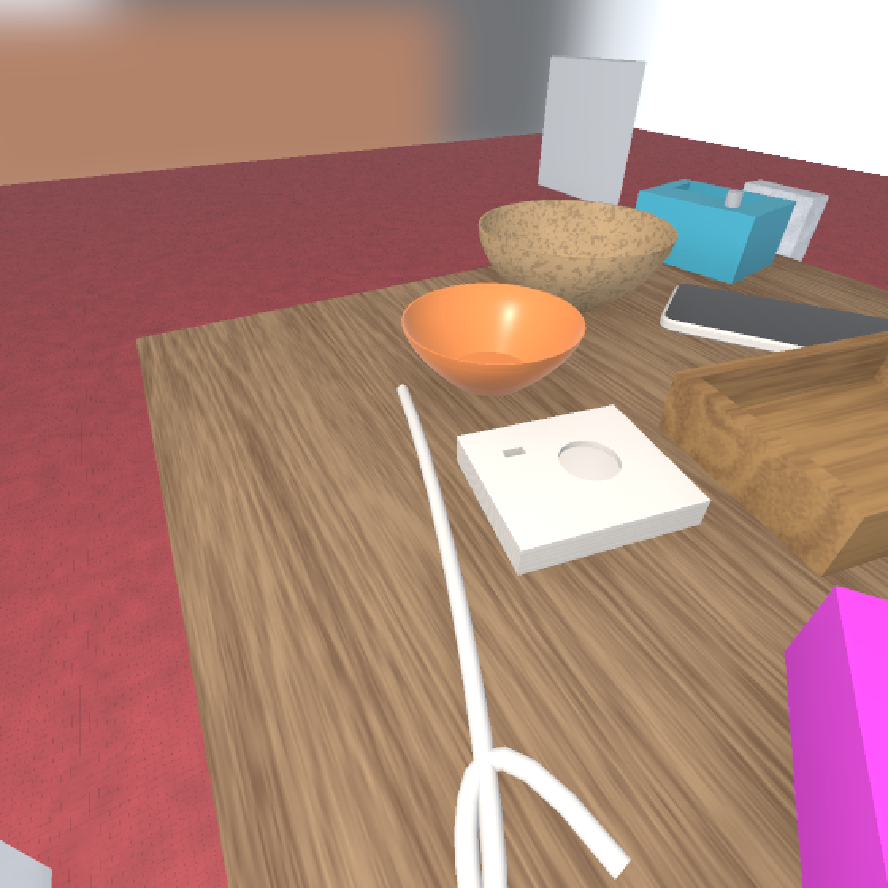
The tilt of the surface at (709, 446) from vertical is 0 degrees.
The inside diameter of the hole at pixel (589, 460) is 2.8 cm.
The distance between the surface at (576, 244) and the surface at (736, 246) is 12.4 cm.
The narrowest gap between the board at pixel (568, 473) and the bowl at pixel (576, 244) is 10.2 cm.
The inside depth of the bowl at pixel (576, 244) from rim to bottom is 5.3 cm.
